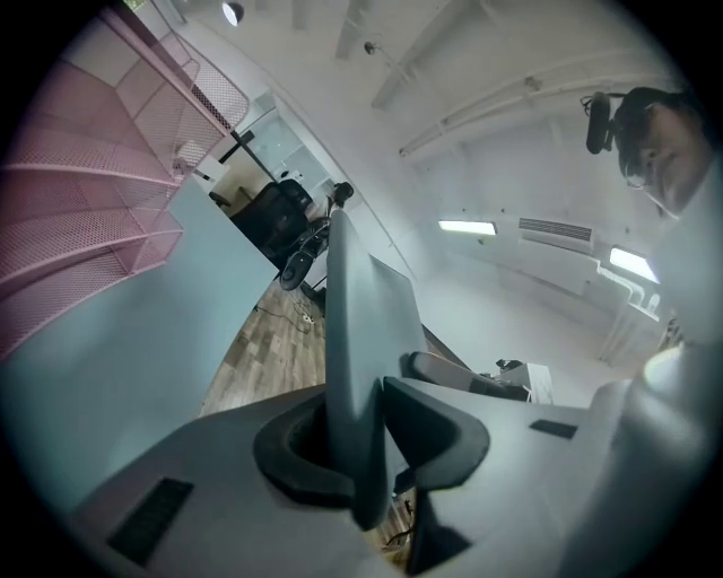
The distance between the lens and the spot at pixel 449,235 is 138.2 in.
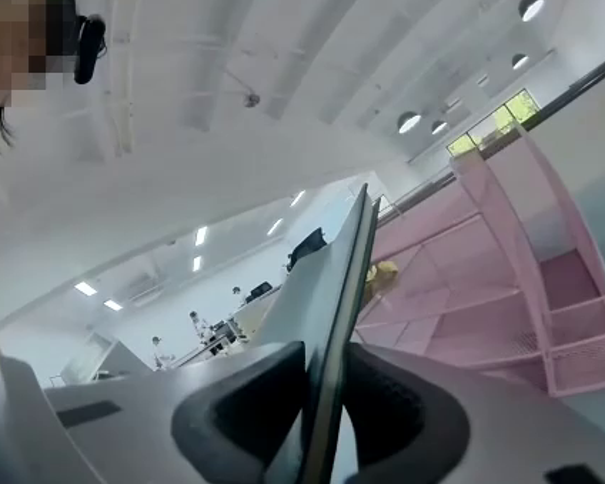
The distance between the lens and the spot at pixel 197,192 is 108.0 in.
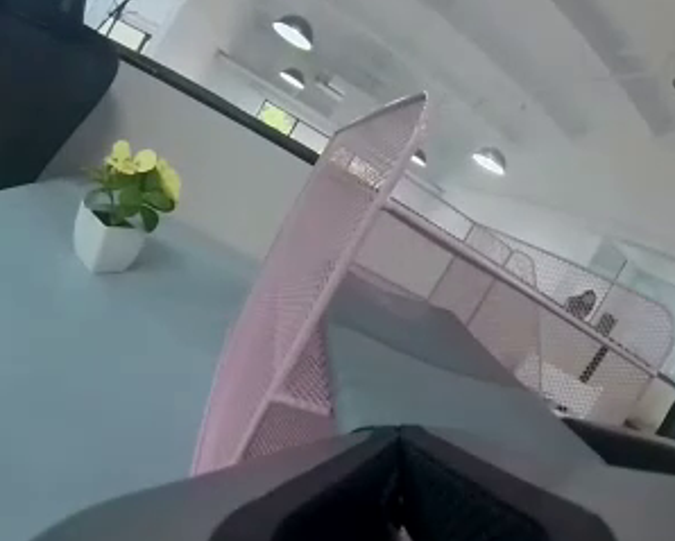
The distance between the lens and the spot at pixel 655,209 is 104.8 in.
